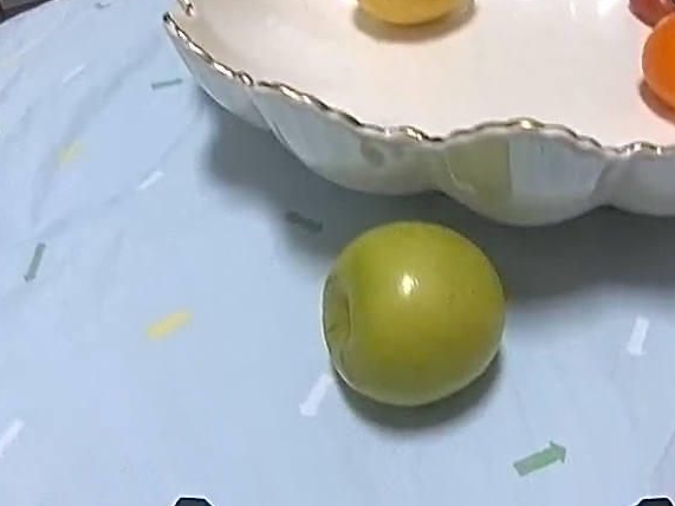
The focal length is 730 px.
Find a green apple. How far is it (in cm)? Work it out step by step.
Position in the image: (415, 300)
Endpoints: (413, 221), (413, 406)
Span in pixels = 406 − 221 = 185 px
Actual span ≈ 4.6 cm
Distance from the camera = focal length × actual span / span in pixels = 730 × 4.6 / 185 = 18.2 cm
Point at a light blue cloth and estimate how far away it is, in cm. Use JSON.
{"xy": [60, 311], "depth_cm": 21.9}
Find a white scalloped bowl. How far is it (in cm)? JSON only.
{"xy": [349, 82], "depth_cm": 28.6}
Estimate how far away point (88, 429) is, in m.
0.192
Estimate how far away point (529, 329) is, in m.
0.214
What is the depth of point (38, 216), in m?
0.248
